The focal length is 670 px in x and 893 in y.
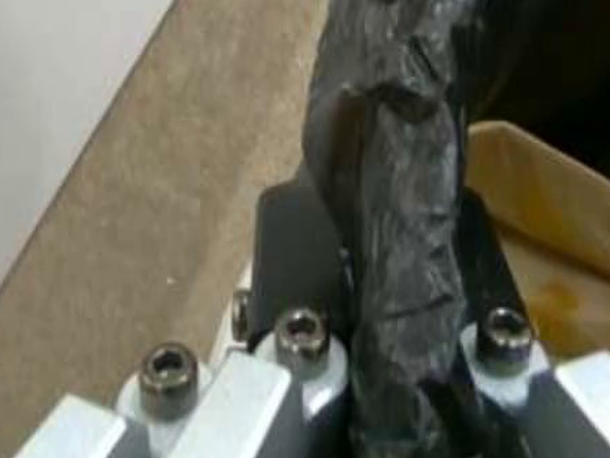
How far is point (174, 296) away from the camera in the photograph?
0.58 m

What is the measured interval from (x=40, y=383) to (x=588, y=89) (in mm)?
469

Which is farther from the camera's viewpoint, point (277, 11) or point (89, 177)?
point (277, 11)

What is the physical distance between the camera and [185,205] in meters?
0.62

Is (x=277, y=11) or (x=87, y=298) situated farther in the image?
(x=277, y=11)

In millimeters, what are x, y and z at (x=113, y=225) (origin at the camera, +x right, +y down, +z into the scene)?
(-175, -3, 605)

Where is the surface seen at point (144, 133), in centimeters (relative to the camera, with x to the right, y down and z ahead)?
(-15.7, -7.0, 64.8)

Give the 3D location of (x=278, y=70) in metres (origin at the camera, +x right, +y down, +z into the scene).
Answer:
(-0.028, -0.126, 0.701)

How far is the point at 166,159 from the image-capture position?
25.19 inches

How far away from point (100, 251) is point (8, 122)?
0.13 metres

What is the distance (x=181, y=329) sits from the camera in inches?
22.51

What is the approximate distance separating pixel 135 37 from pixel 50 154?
13.1 centimetres

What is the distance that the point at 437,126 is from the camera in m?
0.10

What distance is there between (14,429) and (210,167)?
241 millimetres

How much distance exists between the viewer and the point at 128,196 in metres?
0.62

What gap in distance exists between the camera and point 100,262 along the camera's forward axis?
589mm

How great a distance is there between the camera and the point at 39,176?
22.32 inches

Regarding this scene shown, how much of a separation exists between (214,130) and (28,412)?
25.7cm

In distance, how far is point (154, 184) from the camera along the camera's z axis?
24.69 inches

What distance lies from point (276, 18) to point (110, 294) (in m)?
0.30
